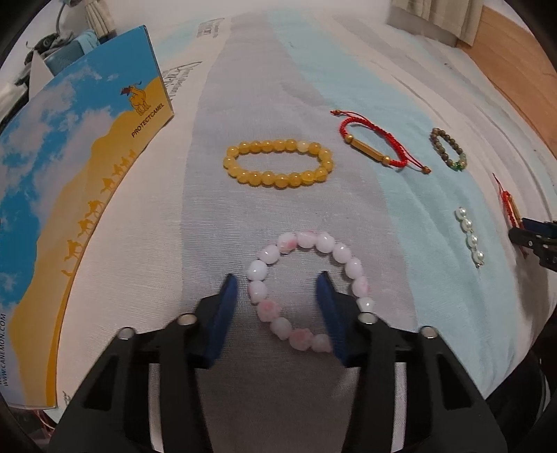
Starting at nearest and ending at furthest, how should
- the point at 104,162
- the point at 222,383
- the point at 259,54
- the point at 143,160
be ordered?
the point at 222,383 < the point at 104,162 < the point at 143,160 < the point at 259,54

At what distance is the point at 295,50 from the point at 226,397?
541 millimetres

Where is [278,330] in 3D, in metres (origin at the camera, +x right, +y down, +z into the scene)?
(0.001, 0.052, 0.102)

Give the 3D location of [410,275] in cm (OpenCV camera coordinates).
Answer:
(8.8, 3.0, 11.9)

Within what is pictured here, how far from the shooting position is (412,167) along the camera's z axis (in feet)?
0.52

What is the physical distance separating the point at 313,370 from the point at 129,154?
21.8 cm

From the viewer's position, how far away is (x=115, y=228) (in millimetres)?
131

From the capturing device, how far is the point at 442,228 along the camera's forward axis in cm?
13.4

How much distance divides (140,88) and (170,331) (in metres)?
0.20

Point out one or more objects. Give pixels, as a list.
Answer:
- pink bead bracelet (306, 289)
- yellow bracelet (277, 163)

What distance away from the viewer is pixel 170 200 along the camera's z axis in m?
0.14

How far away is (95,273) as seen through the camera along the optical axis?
113 millimetres

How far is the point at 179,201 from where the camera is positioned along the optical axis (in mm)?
142

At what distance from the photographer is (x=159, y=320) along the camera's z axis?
103 mm

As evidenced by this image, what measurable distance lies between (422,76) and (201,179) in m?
0.55

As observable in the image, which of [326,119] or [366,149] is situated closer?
[366,149]

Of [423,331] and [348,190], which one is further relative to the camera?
[348,190]

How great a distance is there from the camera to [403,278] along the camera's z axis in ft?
0.39
